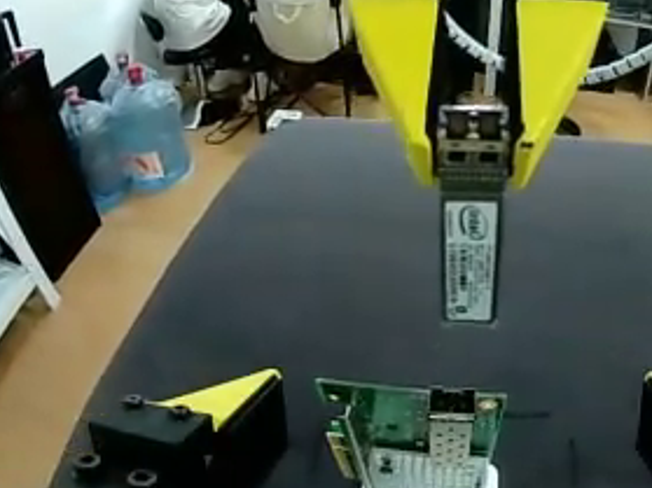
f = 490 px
Please report the distance between the lens and point 389,197. Report lengths in meters. Depth: 0.487 m.
Please report the distance between the lens and point 295,374. Report lengths in meters. Depth: 0.349 m.
Please report the distance between the lens and point 125,101. Report lengths in meters. Depth: 1.743 m.
Please report the distance between the lens and point 555,59. Report lengths in meters. Depth: 0.087 m.
Please report the distance between the lens and point 428,486. Report lengths in meters. Depth: 0.208 m.
Please report the distance between the lens and point 333,360. Report lengths in meters. Depth: 0.354 m.
